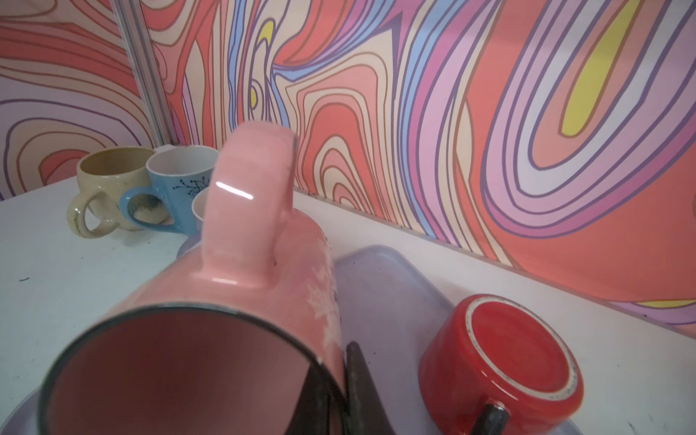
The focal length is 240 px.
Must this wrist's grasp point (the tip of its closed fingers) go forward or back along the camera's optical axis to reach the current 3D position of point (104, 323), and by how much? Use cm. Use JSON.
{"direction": "back", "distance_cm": 3.0}

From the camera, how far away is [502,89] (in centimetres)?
30.3

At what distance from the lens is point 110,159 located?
33.4 centimetres

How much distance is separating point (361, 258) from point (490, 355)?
0.635ft

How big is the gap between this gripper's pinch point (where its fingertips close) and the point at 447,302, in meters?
0.242

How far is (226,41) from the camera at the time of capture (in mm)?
439

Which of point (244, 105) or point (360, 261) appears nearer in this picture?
point (360, 261)

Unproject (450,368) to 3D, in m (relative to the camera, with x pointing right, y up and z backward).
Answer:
(0.087, -0.107, -0.182)

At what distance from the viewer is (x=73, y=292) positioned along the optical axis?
266 mm

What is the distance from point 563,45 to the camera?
10.44 inches

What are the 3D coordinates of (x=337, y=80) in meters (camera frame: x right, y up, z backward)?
(0.005, 0.202, -0.387)

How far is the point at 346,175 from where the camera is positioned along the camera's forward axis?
1.484 ft

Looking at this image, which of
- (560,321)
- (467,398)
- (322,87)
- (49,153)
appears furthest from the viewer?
(49,153)

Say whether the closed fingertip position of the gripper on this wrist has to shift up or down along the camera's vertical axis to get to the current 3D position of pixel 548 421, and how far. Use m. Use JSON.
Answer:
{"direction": "down", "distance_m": 0.065}

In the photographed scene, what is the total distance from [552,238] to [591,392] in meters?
0.182

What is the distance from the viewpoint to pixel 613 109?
10.62 inches

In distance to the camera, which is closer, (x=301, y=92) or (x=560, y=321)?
(x=560, y=321)

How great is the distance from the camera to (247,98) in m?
0.473

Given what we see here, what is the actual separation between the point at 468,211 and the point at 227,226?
1.318ft

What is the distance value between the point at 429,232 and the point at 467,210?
2.82 inches

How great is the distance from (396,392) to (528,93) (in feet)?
1.140

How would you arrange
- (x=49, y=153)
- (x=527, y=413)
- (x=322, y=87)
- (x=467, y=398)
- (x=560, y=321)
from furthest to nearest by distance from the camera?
(x=49, y=153)
(x=322, y=87)
(x=560, y=321)
(x=467, y=398)
(x=527, y=413)

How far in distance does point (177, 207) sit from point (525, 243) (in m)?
0.486

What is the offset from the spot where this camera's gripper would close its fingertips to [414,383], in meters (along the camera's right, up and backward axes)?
(0.076, -0.095, -0.131)

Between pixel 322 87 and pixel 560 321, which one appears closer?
pixel 560 321

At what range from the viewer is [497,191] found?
0.354 meters

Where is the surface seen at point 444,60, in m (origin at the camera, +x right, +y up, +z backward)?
(0.145, 0.190, -0.316)
